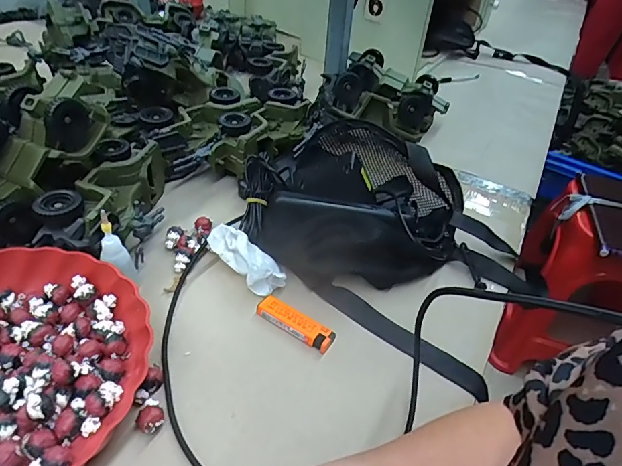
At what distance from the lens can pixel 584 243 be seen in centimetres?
102.8

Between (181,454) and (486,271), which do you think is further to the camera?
(486,271)

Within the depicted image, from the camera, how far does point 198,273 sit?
480 mm

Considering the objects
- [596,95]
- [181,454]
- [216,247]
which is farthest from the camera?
[596,95]

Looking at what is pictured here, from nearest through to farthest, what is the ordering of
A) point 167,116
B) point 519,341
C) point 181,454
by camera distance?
1. point 181,454
2. point 167,116
3. point 519,341

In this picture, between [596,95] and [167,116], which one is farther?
[596,95]

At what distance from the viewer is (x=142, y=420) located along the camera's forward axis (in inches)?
13.56

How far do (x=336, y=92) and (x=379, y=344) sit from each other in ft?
1.450

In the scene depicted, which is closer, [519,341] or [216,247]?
[216,247]

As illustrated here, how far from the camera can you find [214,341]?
423 millimetres

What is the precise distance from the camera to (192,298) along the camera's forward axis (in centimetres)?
45.4

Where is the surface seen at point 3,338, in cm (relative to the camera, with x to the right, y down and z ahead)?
(-26.7, 9.2, 38.2)

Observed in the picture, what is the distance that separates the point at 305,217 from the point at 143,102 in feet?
1.230

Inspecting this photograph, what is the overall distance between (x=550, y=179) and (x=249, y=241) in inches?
46.02

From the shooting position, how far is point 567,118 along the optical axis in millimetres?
1382

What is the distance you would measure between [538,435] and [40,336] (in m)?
0.392

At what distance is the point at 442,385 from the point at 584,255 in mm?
814

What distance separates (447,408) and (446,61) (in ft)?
3.350

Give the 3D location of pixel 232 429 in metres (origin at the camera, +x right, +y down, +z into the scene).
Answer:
(-0.064, 0.159, 0.357)

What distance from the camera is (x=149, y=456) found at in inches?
13.21

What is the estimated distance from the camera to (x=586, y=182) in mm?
1151

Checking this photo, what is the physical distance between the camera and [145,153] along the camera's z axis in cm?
53.0

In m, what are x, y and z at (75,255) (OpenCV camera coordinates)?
(-0.229, 0.022, 0.427)
